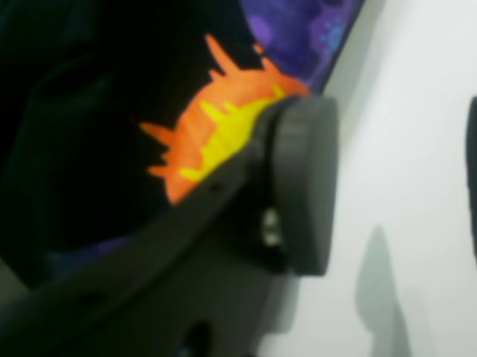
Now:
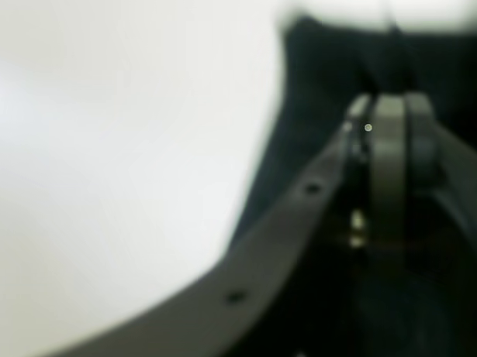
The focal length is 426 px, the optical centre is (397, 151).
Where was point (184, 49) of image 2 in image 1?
out of view
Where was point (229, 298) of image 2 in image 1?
on the gripper
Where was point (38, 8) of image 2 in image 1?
out of view
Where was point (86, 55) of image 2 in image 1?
out of view
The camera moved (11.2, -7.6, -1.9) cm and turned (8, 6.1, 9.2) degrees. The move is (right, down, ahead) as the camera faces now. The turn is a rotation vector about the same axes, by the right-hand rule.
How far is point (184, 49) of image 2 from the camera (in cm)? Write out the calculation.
Same point in image 1: out of view, so can't triangulate
Estimated depth ~ 25.5 cm
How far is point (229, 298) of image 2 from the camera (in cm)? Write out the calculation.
Same point in image 1: it moves with the camera, so can't triangulate
Estimated depth ~ 5.8 cm
